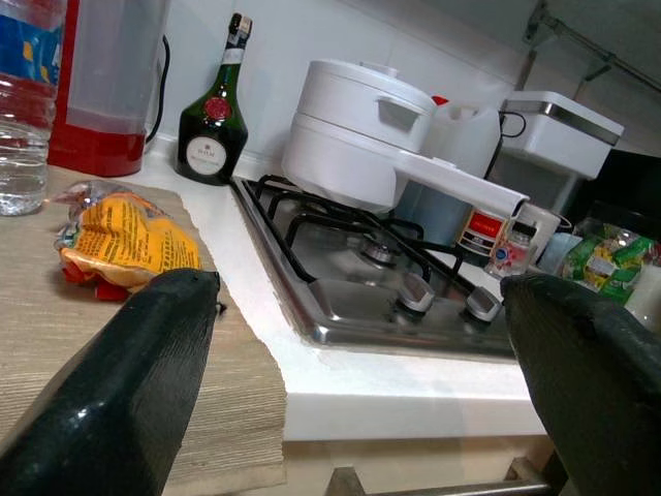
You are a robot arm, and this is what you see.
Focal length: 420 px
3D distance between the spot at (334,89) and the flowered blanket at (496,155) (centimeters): Not found.
distance from the spot at (41,238) to the spot at (658,99) (centimeters): 132.4
3D distance between the spot at (562,330) and the spot at (384,38) (centimeters): 81.4
